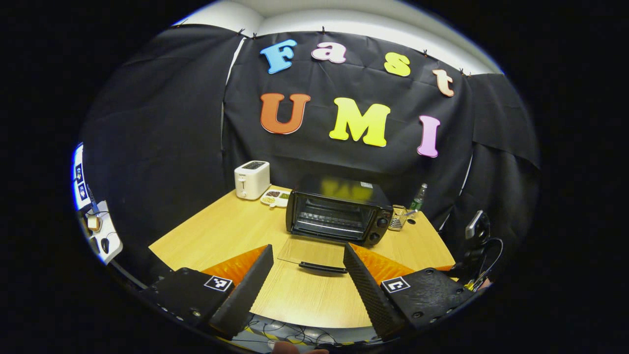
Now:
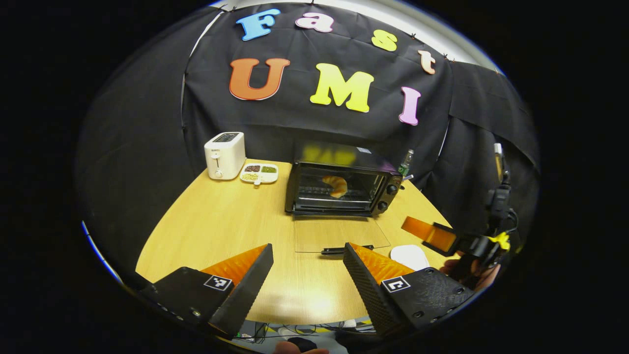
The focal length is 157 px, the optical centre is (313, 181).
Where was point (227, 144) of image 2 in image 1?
[253, 171]
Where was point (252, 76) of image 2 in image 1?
[279, 111]
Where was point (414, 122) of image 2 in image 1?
[434, 153]
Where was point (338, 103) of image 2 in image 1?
[355, 138]
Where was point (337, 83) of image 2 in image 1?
[354, 118]
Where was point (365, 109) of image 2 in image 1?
[382, 143]
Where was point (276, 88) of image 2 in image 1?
[299, 123]
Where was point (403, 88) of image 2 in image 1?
[421, 117]
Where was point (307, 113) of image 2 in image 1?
[327, 148]
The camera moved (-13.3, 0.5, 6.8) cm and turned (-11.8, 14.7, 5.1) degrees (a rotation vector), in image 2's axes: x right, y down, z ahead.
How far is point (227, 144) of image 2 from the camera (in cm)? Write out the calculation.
Match in image 1: (253, 171)
Lens distortion: too large to triangulate
Depth: about 47.9 cm
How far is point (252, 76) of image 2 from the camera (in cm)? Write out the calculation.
Match in image 1: (279, 111)
Lens distortion: too large to triangulate
Depth: about 57.3 cm
